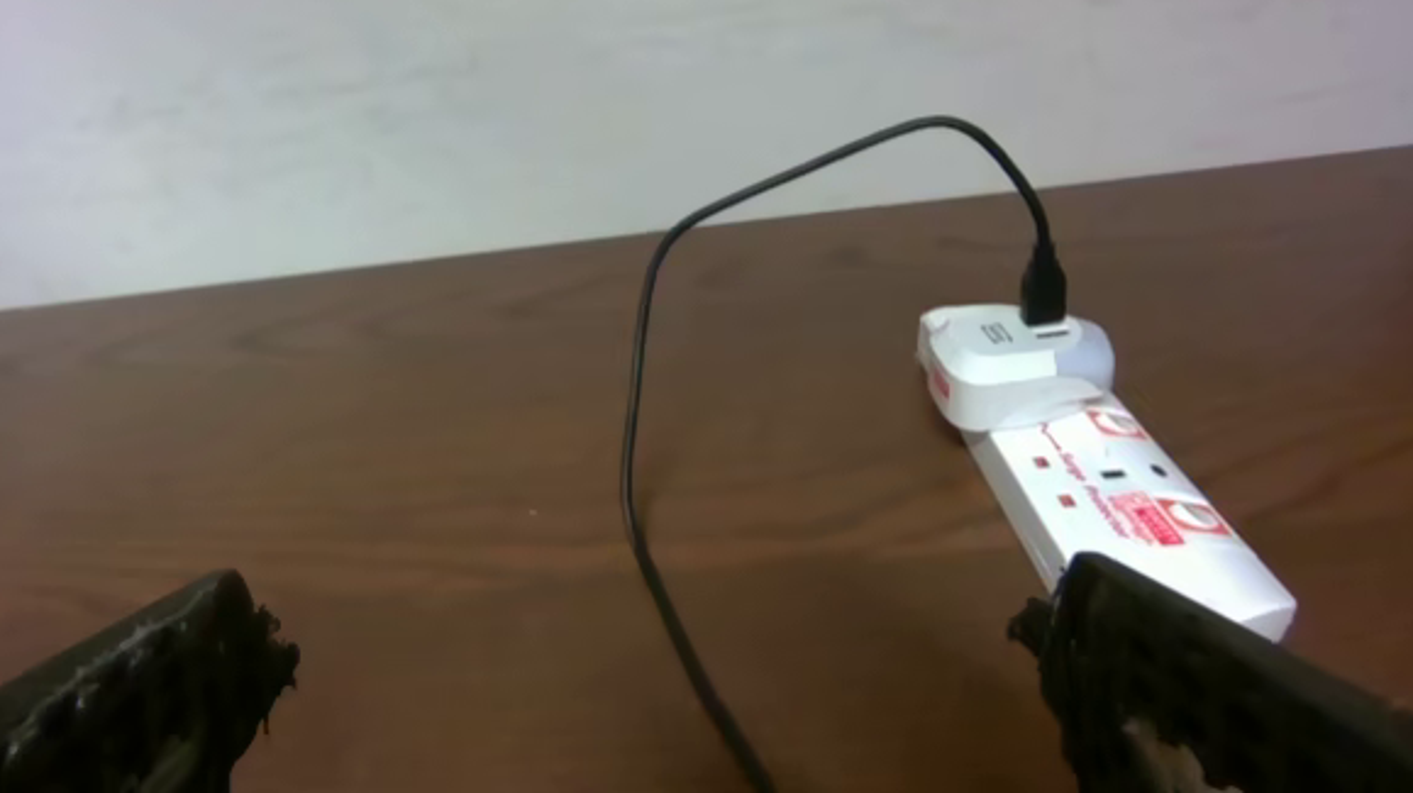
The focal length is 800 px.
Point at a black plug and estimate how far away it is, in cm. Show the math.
Pixel: (1045, 289)
Endpoints: (1043, 242), (1043, 323)
Span in the image = 323 - 242 = 81 px
True span ≈ 3.4 cm
Distance = focal length * true span / span in the image = 800 * 3.4 / 81 = 33.6 cm
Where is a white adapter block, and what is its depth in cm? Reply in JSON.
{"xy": [1094, 491], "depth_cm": 29.6}
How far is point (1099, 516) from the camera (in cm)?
28.6
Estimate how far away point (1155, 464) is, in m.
0.304
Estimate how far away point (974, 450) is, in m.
0.348
